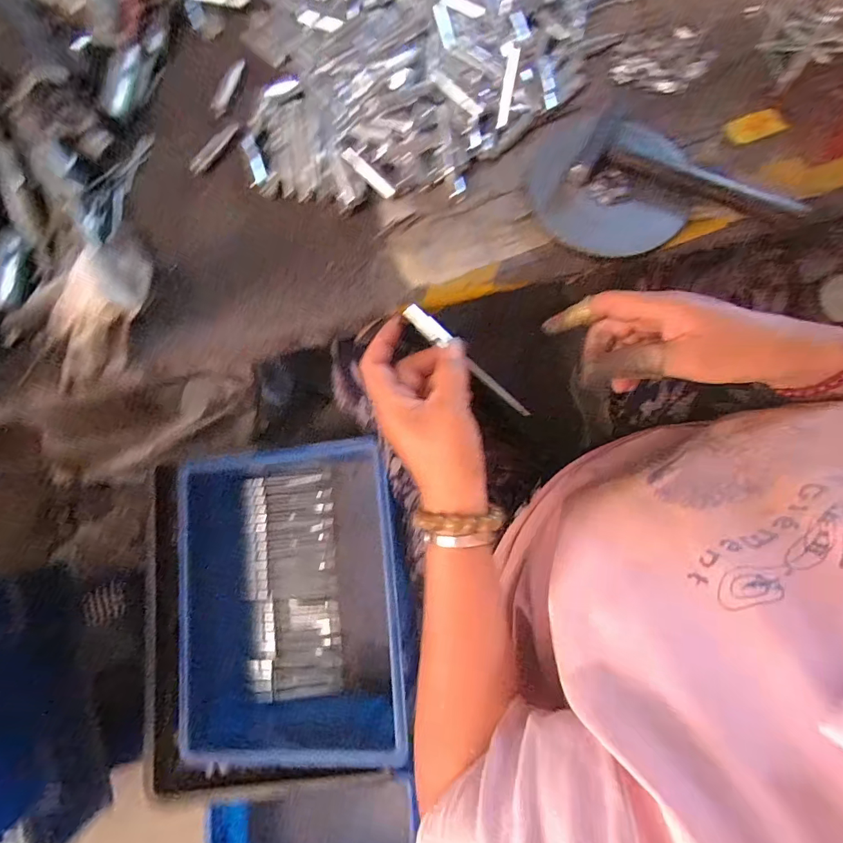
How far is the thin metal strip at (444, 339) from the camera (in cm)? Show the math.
Endpoints: (406, 307), (523, 416)
Real size ≈ 13.0 cm
Apparent size = √((523 − 406)² + (416 − 307)²) = 160 px
Focal length ≈ 420 px
Depth = focal length × real size / apparent size = 420 × 13.0 / 160 = 34.1 cm
